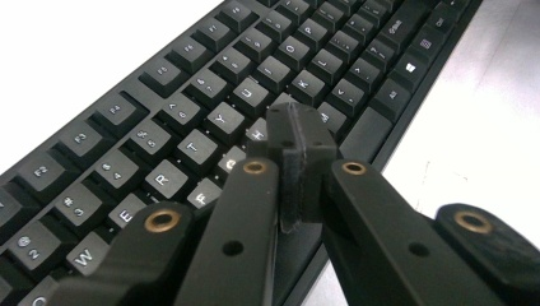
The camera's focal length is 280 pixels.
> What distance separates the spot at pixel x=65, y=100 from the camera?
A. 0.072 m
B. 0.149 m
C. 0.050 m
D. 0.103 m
B
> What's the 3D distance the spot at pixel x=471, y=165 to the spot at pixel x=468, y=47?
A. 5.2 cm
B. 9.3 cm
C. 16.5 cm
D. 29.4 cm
B
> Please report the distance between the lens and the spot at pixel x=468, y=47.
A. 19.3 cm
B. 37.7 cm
A
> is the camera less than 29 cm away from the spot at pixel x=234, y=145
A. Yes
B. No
A
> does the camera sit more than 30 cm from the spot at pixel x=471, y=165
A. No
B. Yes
A
